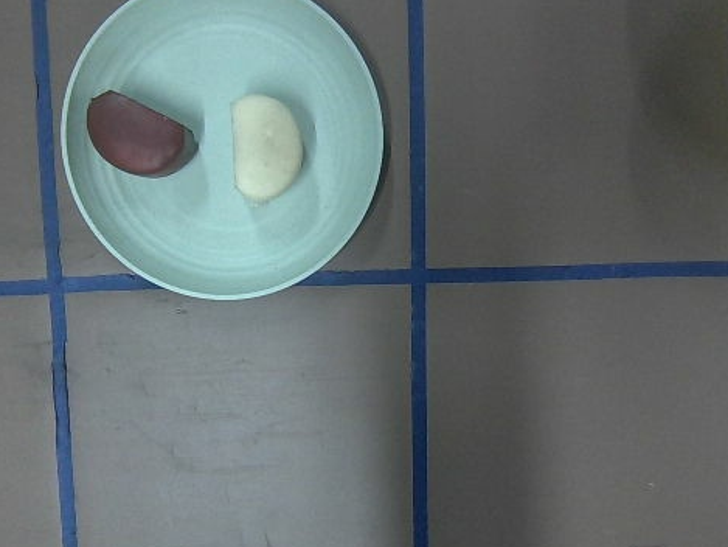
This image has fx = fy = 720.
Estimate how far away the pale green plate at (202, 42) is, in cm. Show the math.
Real span ≈ 19.9 cm
Edges: (62, 135), (382, 135)
Apparent span = 382 − 62 = 320 px
Distance = focal length × real span / apparent span = 720 × 19.9 / 320 = 44.8 cm
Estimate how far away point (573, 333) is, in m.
0.486
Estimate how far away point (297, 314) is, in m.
0.483
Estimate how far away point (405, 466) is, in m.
0.494
